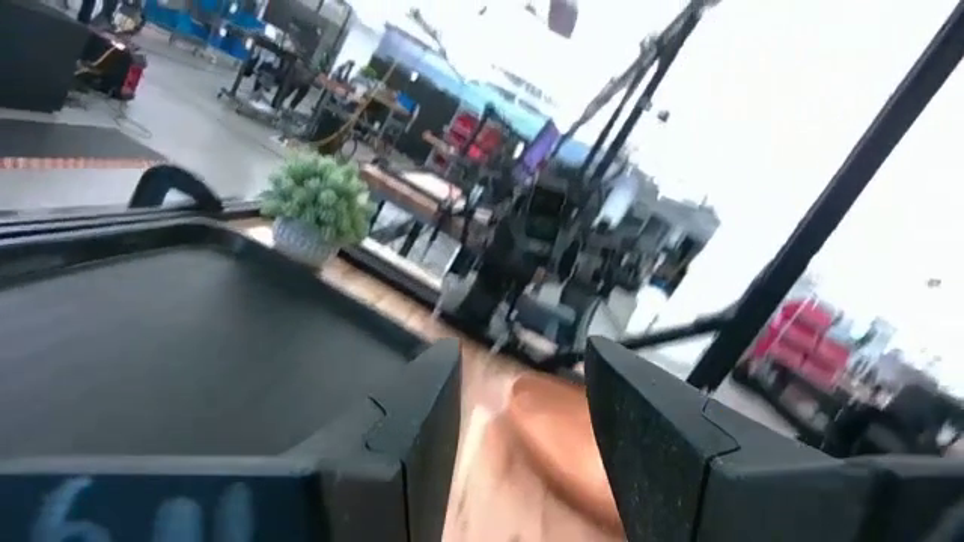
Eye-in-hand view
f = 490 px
Along the tool axis, the tray @ (199, 368) sits beyond the tool tip by 0.237 m.
For a straight-on approach to the tray @ (199, 368), shift the end effector 0.237 m to the left and 0.144 m down.
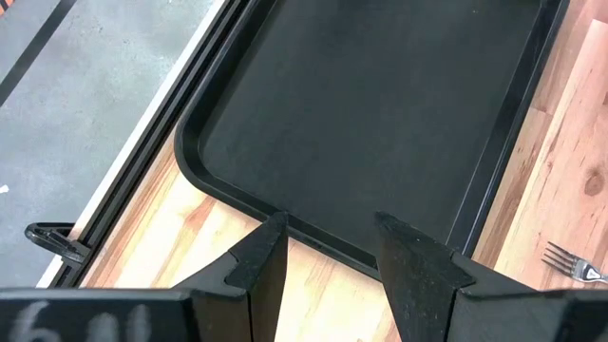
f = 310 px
Along the tool axis, the fork @ (571, 265) sits beyond the tool tip by 0.181 m.
For a straight-on approach to the tray @ (355, 109), shift the end effector 0.049 m to the right and 0.001 m up.
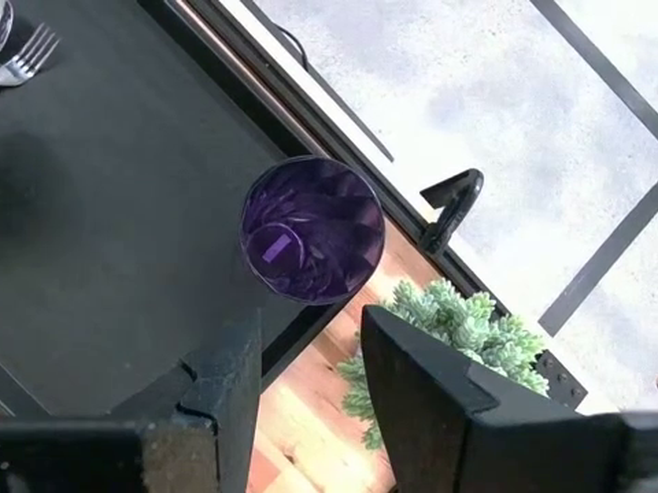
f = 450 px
Along the tool axis, the plant @ (495, 341) sits beyond the tool tip by 0.175 m.
For a straight-on approach to the plant @ (495, 341), shift the end effector 0.145 m to the right and 0.117 m down.
